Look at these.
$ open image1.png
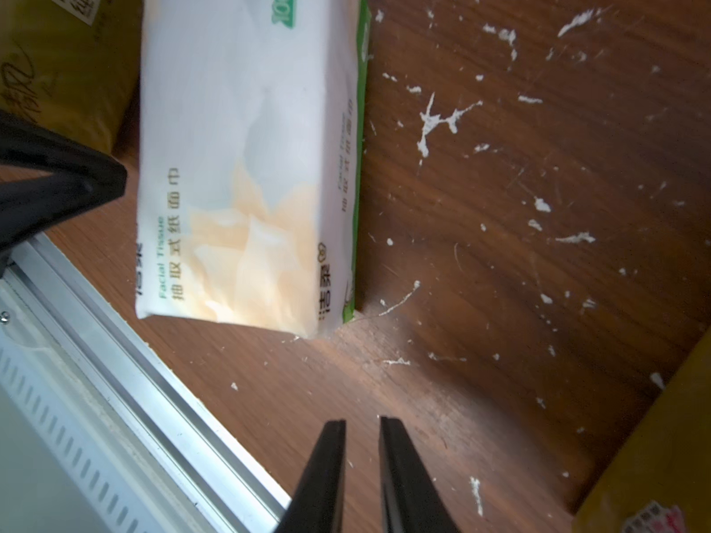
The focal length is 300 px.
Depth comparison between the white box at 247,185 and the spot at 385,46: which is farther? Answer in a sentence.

Of the white box at 247,185 and the spot at 385,46, the one farther from the camera is the spot at 385,46.

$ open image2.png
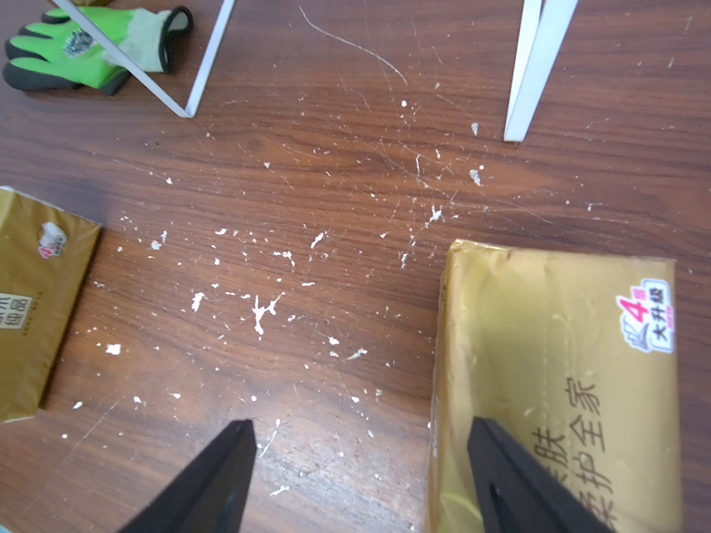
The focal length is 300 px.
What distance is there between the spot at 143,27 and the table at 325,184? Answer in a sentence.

The distance separating the spot at 143,27 and the table at 325,184 is roughly 10.4 in.

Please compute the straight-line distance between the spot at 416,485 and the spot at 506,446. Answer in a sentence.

The spot at 506,446 lies at a distance from the spot at 416,485 of about 5.0 in.

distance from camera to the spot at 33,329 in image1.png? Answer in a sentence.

The range from the camera to the spot at 33,329 in image1.png is 9.0 in.

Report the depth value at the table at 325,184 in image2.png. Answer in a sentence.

The table at 325,184 in image2.png sits 9.6 in from the camera.

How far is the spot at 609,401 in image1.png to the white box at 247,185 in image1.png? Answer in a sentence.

Taking depth into account, the spot at 609,401 in image1.png and the white box at 247,185 in image1.png are 6.7 in apart.

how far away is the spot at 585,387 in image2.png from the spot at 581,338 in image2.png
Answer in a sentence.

Going straight from the spot at 581,338 in image2.png to the spot at 585,387 in image2.png covers 0.7 in.

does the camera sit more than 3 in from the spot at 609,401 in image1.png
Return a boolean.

True

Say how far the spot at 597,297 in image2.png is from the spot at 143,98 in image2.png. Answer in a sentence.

Between the spot at 597,297 in image2.png and the spot at 143,98 in image2.png, the distance is 16.7 in.

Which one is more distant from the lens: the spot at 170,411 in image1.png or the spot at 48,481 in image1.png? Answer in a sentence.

From the camera's viewpoint, the farther of the spot at 170,411 in image1.png and the spot at 48,481 in image1.png is the spot at 48,481 in image1.png.

